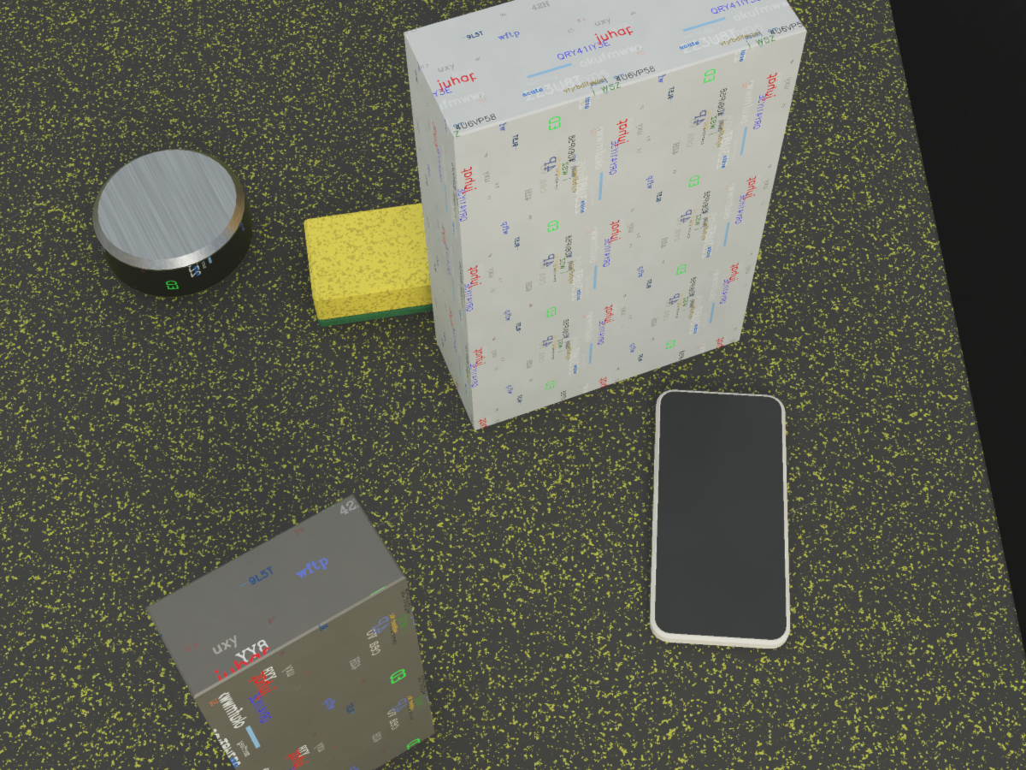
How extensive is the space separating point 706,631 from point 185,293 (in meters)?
0.344

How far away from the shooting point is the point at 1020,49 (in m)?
1.236

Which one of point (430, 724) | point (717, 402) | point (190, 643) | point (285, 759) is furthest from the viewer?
point (717, 402)

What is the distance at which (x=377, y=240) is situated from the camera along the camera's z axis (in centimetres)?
82.4

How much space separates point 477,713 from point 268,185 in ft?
1.136

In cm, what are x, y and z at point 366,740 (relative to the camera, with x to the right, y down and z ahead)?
(-6.5, 15.8, 66.2)

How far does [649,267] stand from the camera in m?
0.723

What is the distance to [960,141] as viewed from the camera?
55.33 inches

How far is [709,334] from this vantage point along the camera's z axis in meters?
0.801

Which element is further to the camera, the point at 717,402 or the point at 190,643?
the point at 717,402

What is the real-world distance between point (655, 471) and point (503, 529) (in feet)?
0.277

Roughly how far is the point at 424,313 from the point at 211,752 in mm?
266

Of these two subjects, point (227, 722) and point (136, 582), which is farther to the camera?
point (136, 582)

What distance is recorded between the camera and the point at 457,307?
0.714m

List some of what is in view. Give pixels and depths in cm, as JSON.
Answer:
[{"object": "can", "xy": [173, 222], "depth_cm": 82.3}, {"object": "box", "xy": [303, 648], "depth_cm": 54.8}]

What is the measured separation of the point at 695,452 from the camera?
776 millimetres

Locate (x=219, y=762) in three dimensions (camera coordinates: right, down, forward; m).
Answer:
(-0.139, 0.178, 0.703)

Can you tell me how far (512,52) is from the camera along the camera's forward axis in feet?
2.004
